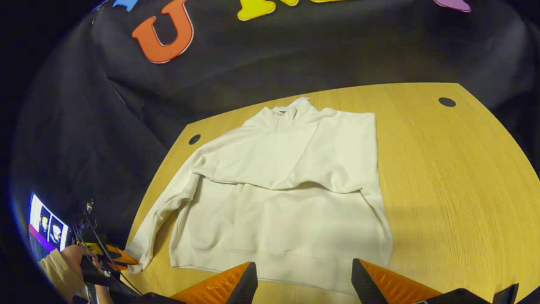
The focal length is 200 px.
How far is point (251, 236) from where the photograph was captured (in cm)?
30.4

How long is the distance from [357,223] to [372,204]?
0.144 ft

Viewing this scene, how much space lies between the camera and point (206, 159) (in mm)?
552

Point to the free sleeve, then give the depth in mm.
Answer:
(162, 219), 421 mm

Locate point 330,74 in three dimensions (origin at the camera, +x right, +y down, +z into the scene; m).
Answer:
(0.183, -0.289, 0.572)

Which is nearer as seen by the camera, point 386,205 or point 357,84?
point 386,205

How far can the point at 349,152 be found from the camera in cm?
36.5

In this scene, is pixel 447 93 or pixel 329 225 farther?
pixel 447 93

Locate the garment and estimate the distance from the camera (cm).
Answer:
[290, 206], 32.1 cm

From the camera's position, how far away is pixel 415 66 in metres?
0.45

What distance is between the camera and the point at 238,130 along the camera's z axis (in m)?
0.59

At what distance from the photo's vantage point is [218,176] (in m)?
0.47

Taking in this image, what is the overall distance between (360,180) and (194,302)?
1.028ft

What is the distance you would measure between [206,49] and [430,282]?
827mm

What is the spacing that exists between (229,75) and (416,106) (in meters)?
0.59

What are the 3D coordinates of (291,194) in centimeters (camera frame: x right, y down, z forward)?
(3.8, 8.8, 34.8)

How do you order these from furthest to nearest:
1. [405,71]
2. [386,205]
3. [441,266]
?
[405,71] > [386,205] > [441,266]

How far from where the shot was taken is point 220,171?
48.9cm

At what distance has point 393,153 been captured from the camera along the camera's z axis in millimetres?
334
